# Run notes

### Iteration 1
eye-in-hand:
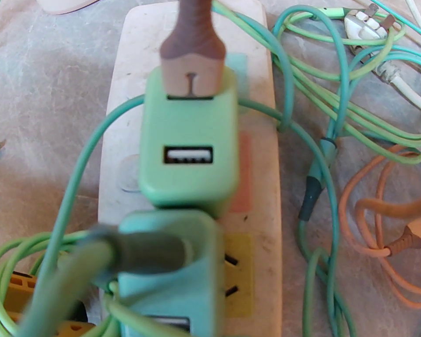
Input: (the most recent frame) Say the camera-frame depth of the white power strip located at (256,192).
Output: 12.0 cm or so.

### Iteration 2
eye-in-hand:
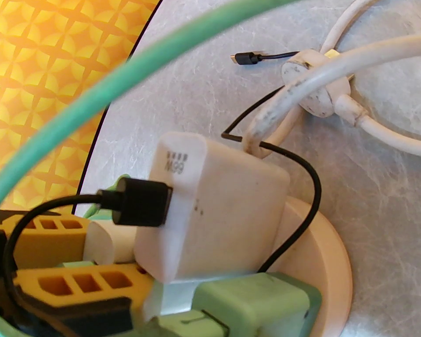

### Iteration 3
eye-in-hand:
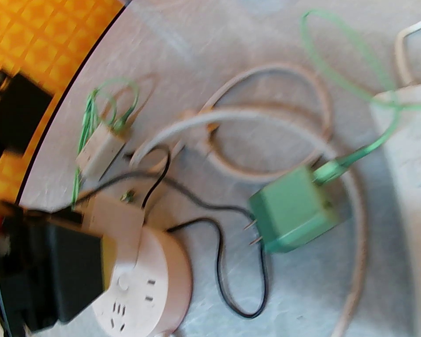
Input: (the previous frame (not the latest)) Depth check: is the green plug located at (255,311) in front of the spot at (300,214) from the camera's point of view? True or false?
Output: true
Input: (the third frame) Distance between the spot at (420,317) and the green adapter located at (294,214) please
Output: I get 9.8 cm.
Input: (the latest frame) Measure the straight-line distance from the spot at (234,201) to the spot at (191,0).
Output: I get 36.3 cm.
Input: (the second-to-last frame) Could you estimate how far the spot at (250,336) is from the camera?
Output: 7.0 cm or so.
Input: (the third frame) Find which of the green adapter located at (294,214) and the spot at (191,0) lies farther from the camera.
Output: The more distant is the spot at (191,0).
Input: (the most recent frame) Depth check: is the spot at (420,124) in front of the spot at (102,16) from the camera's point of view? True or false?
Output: true
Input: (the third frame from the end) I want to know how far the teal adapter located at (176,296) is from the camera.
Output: 6.5 cm or so.
